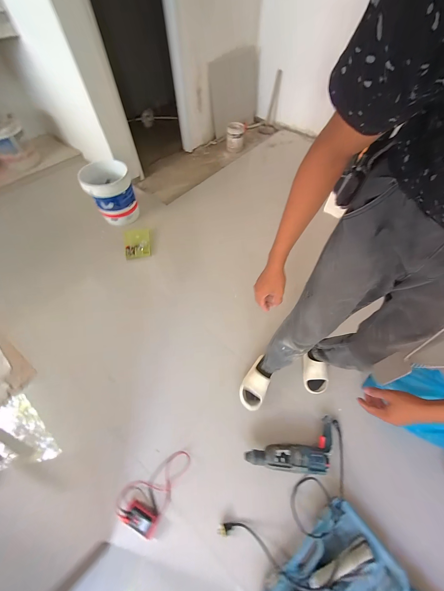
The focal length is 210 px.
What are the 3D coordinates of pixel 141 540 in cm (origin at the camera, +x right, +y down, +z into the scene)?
(-27.5, 84.3, 71.6)

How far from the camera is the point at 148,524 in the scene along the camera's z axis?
0.727 m

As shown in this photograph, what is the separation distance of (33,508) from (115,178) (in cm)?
176.4

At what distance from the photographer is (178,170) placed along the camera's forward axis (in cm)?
198.9

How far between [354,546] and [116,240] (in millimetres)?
1989

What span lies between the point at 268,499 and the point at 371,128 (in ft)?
3.712

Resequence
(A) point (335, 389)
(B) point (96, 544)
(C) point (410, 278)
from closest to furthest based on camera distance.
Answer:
(C) point (410, 278) < (B) point (96, 544) < (A) point (335, 389)

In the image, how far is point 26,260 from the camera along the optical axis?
1.488m

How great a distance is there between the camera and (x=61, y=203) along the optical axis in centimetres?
175.8

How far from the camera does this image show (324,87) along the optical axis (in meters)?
1.490

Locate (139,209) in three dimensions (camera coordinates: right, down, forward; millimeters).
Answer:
(-615, -644, 1580)

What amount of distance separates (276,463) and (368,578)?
0.435m

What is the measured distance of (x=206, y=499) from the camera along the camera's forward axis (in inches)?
30.88

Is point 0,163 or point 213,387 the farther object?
point 0,163

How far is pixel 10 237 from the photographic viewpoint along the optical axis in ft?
5.011

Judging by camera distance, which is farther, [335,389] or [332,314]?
[335,389]

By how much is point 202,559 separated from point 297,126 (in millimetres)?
2924

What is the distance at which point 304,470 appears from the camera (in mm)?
794

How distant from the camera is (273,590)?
25.97 inches

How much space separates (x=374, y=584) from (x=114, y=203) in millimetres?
2147

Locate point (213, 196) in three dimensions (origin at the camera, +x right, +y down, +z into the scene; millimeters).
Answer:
(-76, -930, 1973)

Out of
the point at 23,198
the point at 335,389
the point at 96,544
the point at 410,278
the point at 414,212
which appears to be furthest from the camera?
the point at 23,198

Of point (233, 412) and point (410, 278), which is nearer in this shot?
point (410, 278)
